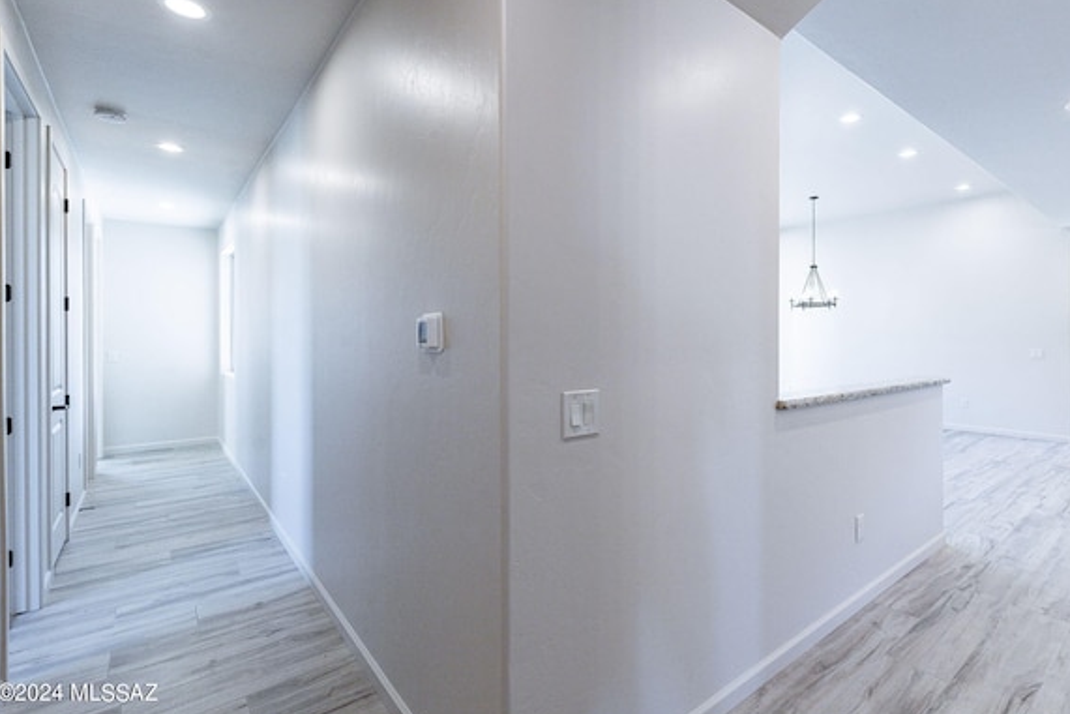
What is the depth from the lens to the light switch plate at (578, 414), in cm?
141.9
